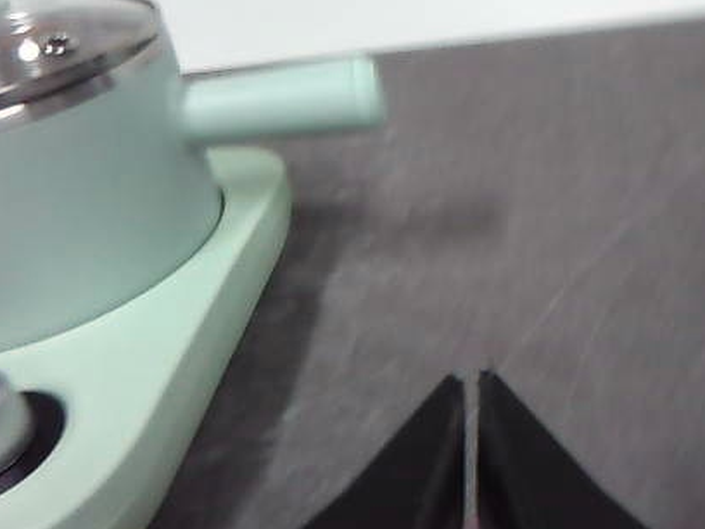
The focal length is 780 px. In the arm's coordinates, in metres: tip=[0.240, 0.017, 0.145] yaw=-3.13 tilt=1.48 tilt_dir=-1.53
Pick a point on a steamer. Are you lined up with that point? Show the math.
Steamer: pixel (49, 218)
Where the gripper would land if lowered straight down: below the image
Offset right in the image ≈ -0.153 m
Offset up in the image ≈ 0.147 m
Image right, in the arm's axes = (cos(yaw), sin(yaw)) = (cos(-3.13), sin(-3.13)) = (-1.000, -0.012)
Image up, in the arm's axes = (-sin(yaw), cos(yaw)) = (0.012, -1.000)
Move = offset right * image right + offset up * image up = -0.153 * (-1.000, -0.012) + 0.147 * (0.012, -1.000) = (0.155, -0.145) m
New position = tip + move = (0.240, 0.017) + (0.155, -0.145) = (0.395, -0.128) m
Distance to move = sqrt(0.155^2 + (-0.145)^2) = 0.212 m
Lined up (within 0.02 m)? 0.212 >= 0.02, so no
